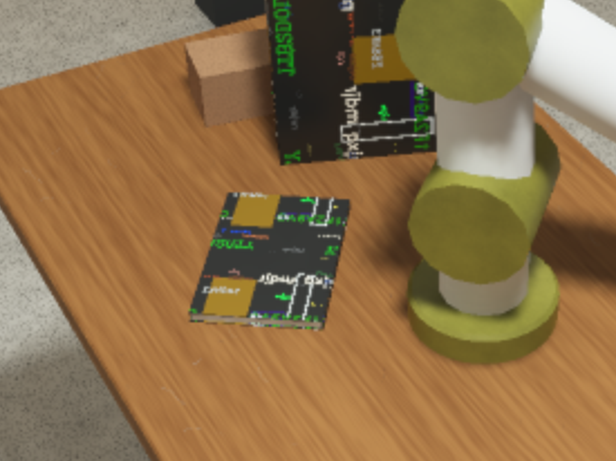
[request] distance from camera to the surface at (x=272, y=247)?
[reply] 1.39 m
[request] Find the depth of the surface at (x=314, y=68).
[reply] 1.43 m
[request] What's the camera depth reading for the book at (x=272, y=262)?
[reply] 1.37 m
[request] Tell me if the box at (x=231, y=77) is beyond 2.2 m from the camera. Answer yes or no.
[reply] no
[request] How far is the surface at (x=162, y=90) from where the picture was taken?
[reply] 1.62 m
